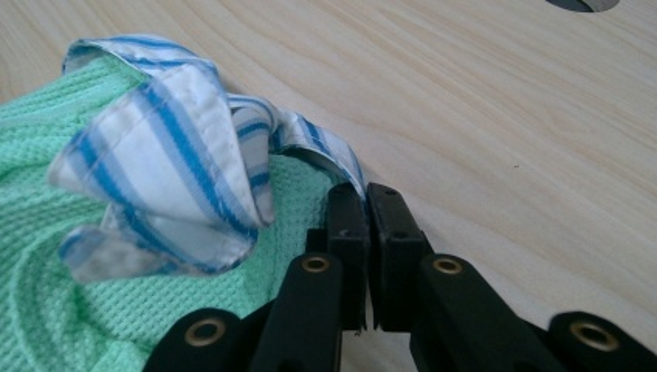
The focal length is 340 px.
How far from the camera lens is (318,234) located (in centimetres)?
8.6

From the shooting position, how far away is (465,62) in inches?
6.32

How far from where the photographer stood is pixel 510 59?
0.162 m

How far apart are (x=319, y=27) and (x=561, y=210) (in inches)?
5.37

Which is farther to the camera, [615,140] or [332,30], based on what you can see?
[332,30]

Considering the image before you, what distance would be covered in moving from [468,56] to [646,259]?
0.357 feet

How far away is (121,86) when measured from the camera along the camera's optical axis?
0.122 metres

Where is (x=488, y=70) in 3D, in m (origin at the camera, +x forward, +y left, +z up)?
(0.159, -0.076, 0.055)

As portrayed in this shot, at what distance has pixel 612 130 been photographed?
14.3 cm

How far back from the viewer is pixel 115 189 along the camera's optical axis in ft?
0.243

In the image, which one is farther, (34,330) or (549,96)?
(549,96)

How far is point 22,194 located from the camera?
0.310 feet

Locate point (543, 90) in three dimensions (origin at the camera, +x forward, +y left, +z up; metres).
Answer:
(0.153, -0.099, 0.044)

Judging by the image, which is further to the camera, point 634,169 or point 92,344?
point 634,169

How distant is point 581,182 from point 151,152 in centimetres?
15.1

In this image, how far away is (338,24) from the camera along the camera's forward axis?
17.2 centimetres

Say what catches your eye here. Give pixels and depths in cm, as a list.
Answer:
- blue-striped white collar [178,155]: 7.6 cm
- green knit [93,309]: 8.8 cm

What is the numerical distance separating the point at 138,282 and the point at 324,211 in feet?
0.176
